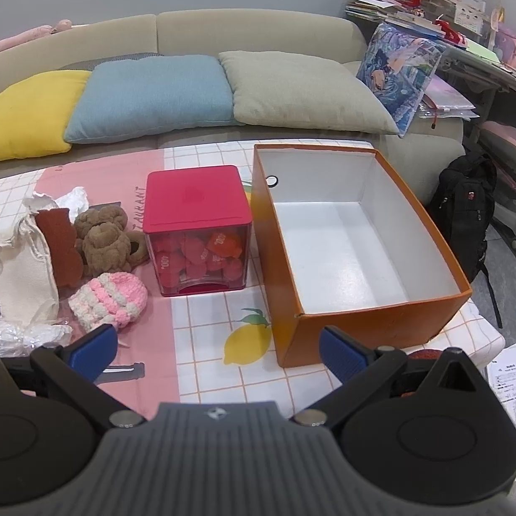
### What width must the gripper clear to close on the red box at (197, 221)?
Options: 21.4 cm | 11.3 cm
11.3 cm

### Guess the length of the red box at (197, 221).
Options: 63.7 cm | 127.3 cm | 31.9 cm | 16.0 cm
16.0 cm

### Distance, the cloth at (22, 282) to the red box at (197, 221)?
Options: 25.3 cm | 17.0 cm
25.3 cm

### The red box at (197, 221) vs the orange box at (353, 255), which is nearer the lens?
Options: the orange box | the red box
the red box

